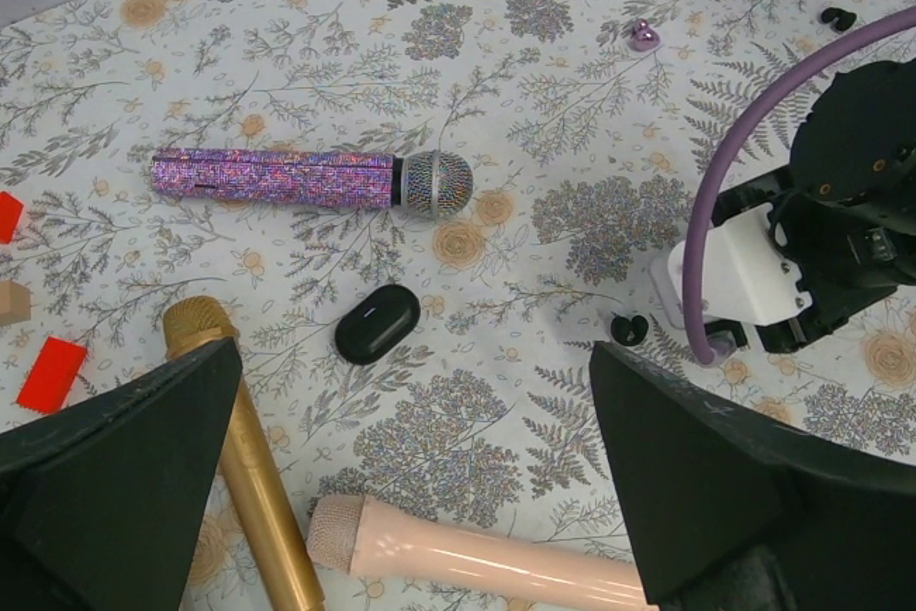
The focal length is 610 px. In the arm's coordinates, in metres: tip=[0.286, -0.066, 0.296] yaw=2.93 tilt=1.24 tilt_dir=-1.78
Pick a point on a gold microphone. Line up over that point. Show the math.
Gold microphone: pixel (199, 323)
Spot straight below the gripper: (418, 453)
Error right in the picture ≈ -0.145 m
Error up in the picture ≈ 0.077 m
Picture right, in the arm's axes = (cos(yaw), sin(yaw)) = (cos(2.93), sin(2.93)) = (-0.978, 0.210)
Picture up, in the arm's axes = (-sin(yaw), cos(yaw)) = (-0.210, -0.978)
Move = error right × picture right + error up × picture up = -0.145 × (-0.978, 0.210) + 0.077 × (-0.210, -0.978) = (0.126, -0.106) m
Target = tip + move = (0.286, -0.066) + (0.126, -0.106) = (0.412, -0.172) m
Distance to move = √(0.126² + (-0.106)²) = 0.165 m
Already lined up (within 0.02 m)? 0.165 ≥ 0.02, so no
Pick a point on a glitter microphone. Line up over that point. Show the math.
Glitter microphone: pixel (422, 182)
Spot straight below the gripper: (418, 453)
Error right in the picture ≈ 0.002 m
Error up in the picture ≈ 0.181 m
Picture right, in the arm's axes = (cos(yaw), sin(yaw)) = (cos(2.93), sin(2.93)) = (-0.978, 0.210)
Picture up, in the arm's axes = (-sin(yaw), cos(yaw)) = (-0.210, -0.978)
Move = error right × picture right + error up × picture up = 0.002 × (-0.978, 0.210) + 0.181 × (-0.210, -0.978) = (-0.040, -0.177) m
Target = tip + move = (0.286, -0.066) + (-0.040, -0.177) = (0.246, -0.243) m
Distance to move = √((-0.040)² + (-0.177)²) = 0.181 m
Already lined up (within 0.02 m)? 0.181 ≥ 0.02, so no
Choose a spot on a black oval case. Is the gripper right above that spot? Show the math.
Black oval case: pixel (377, 325)
Spot straight below the gripper: (418, 453)
Error right in the picture ≈ -0.029 m
Error up in the picture ≈ 0.083 m
Picture right, in the arm's axes = (cos(yaw), sin(yaw)) = (cos(2.93), sin(2.93)) = (-0.978, 0.210)
Picture up, in the arm's axes = (-sin(yaw), cos(yaw)) = (-0.210, -0.978)
Move = error right × picture right + error up × picture up = -0.029 × (-0.978, 0.210) + 0.083 × (-0.210, -0.978) = (0.011, -0.087) m
Target = tip + move = (0.286, -0.066) + (0.011, -0.087) = (0.297, -0.153) m
Distance to move = √(0.011² + (-0.087)²) = 0.088 m
Lined up (within 0.02 m)? 0.088 ≥ 0.02, so no
